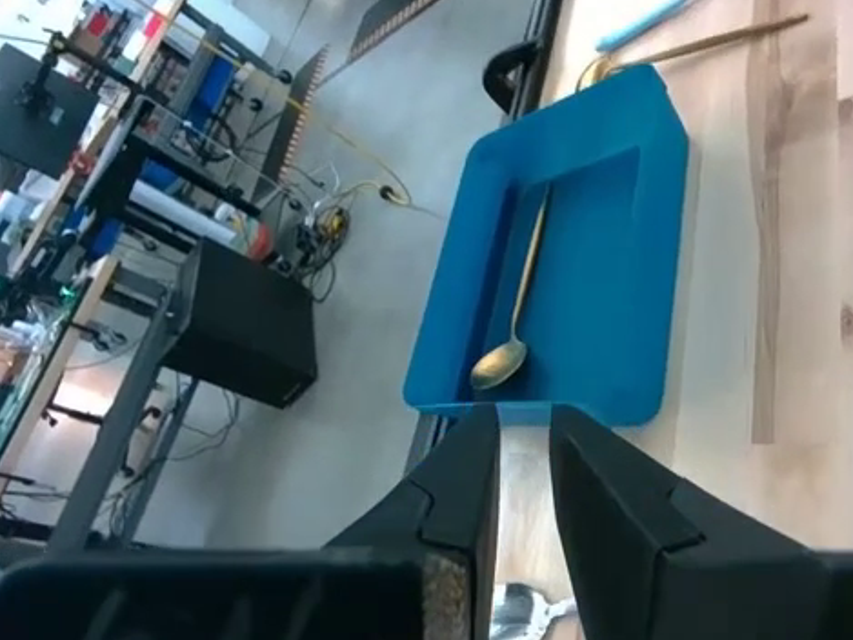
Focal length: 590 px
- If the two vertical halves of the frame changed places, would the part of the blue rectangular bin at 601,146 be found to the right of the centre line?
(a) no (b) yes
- (a)
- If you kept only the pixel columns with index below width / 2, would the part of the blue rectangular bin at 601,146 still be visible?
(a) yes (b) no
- (b)
